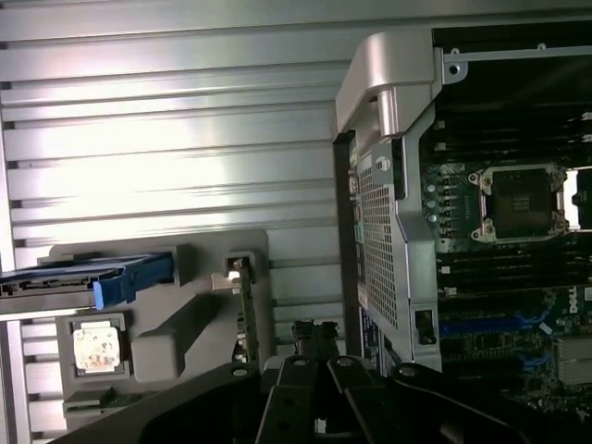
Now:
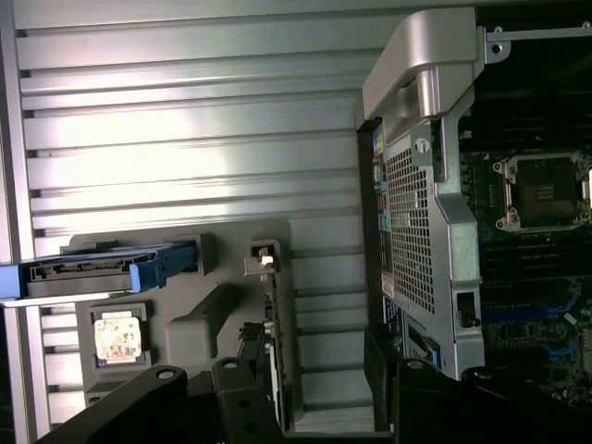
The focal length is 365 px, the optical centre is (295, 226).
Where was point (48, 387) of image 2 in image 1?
[28, 395]
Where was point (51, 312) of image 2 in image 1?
[32, 321]
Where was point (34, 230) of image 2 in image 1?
[15, 240]
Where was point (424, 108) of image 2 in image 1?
[384, 127]
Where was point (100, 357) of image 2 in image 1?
[79, 366]
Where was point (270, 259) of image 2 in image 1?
[236, 274]
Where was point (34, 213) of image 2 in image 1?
[15, 223]
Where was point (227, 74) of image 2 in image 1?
[205, 86]
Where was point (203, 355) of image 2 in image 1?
[170, 370]
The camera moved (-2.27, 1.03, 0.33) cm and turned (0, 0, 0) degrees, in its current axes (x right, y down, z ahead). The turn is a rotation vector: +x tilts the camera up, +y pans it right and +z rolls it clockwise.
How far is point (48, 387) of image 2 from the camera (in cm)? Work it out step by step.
Same point in image 1: (28, 395)
Lens distortion: small
With the camera's turn undone = (28, 395) rotated by (0, 0, 0) degrees = (28, 395)
Parallax in x = 28 − 48 = -20 px
Pixels from centre = 28 − 295 = -267 px
Depth = (focal length × move right − pixels from centre × move ahead) ÷ parallax = (365 × (-2.27) − (-267) × 0.33) ÷ (-20) = (-828.55 − (-88.11)) ÷ (-20) = -740.44 ÷ (-20) = 37.0 cm
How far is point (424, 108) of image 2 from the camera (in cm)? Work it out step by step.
Same point in image 1: (384, 127)
Lens distortion: small
With the camera's turn undone = (384, 127) rotated by (0, 0, 0) degrees = (384, 127)
Parallax in x = 384 − 424 = -40 px
Pixels from centre = 384 − 295 = 89 px
Depth = (focal length × move right − pixels from centre × move ahead) ÷ parallax = (365 × (-2.27) − 89 × 0.33) ÷ (-40) = (-828.55 − 29.37) ÷ (-40) = -857.92 ÷ (-40) = 21.4 cm
